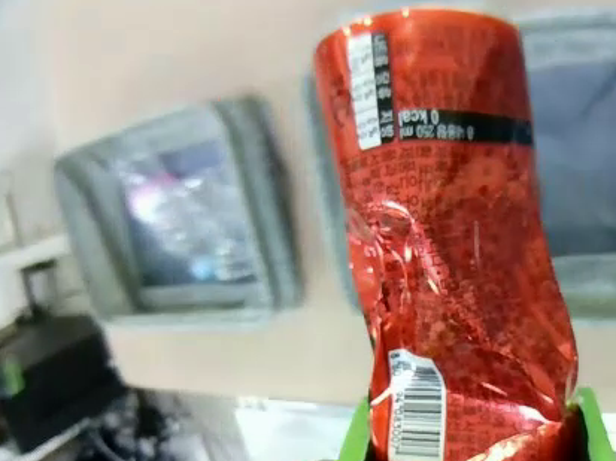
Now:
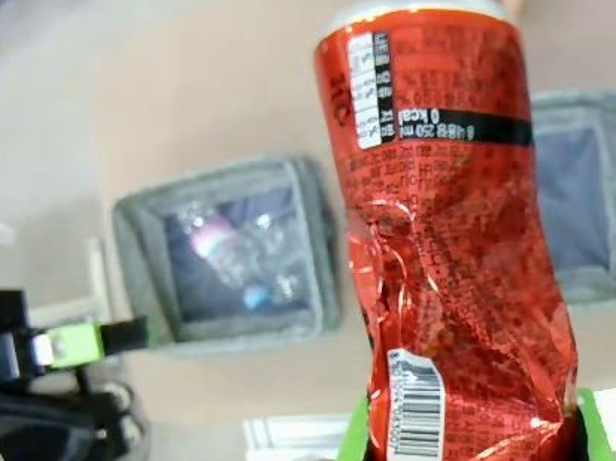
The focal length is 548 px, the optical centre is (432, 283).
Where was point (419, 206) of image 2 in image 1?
moved
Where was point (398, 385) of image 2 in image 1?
moved
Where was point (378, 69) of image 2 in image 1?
moved
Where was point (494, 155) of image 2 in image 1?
moved
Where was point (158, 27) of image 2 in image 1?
out of view
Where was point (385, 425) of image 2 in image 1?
moved
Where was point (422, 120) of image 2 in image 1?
moved
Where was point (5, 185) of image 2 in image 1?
[30, 109]
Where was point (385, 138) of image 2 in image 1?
moved
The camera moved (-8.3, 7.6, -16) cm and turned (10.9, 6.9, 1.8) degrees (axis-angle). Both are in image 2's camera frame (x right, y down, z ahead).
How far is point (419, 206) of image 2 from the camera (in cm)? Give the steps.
Match in image 1: it moved, so can't triangulate
Estimated depth ≈ 11.1 cm
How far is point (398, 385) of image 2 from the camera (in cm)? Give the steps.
Match in image 1: it moved, so can't triangulate
Estimated depth ≈ 11.7 cm
